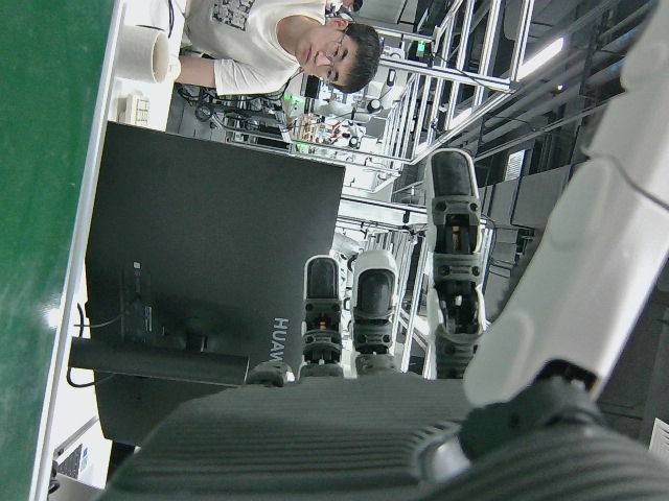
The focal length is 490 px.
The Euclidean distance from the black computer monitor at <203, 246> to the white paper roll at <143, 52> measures 36.3 centimeters.
